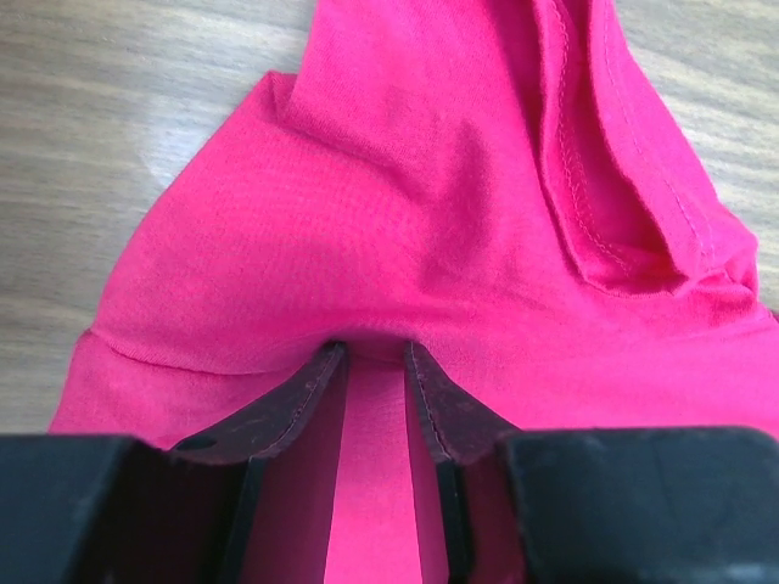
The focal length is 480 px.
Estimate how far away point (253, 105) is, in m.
0.13
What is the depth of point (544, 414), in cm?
16.4
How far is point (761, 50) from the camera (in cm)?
14.8
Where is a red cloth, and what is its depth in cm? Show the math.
Position in the image: (471, 183)
Edges: (55, 418), (695, 158)
Apparent size = sqrt((695 - 55)**2 + (418 - 158)**2) = 691 px
Real size ~ 21.1 cm
Distance from the camera = focal length * real size / apparent size = 480 * 21.1 / 691 = 14.7 cm
